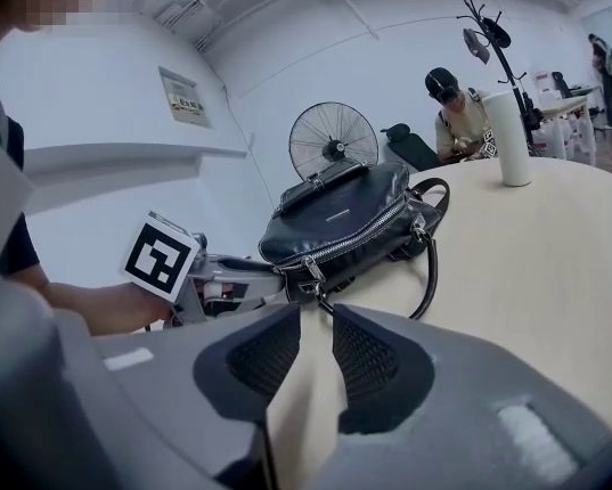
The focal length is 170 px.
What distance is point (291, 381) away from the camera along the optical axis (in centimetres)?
15.7

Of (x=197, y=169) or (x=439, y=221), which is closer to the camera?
(x=439, y=221)

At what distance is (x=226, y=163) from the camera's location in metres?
1.311

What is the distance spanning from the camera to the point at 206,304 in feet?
0.648

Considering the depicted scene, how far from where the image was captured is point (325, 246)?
0.641 ft

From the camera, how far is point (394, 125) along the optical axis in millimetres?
1200

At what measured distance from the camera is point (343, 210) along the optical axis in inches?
9.61

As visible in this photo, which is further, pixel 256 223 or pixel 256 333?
pixel 256 223

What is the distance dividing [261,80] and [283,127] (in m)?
0.614

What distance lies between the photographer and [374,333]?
0.074 metres

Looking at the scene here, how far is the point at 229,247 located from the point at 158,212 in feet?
1.704

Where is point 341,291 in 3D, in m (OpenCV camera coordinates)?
(0.050, 0.067, 0.242)

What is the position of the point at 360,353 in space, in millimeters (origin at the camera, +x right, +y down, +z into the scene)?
(28, 59, 84)

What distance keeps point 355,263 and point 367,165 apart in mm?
218

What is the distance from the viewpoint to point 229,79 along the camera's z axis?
1309 millimetres

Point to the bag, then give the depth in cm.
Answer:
(350, 221), 21.3 cm

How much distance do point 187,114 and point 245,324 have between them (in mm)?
1550

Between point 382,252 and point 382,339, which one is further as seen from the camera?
point 382,252
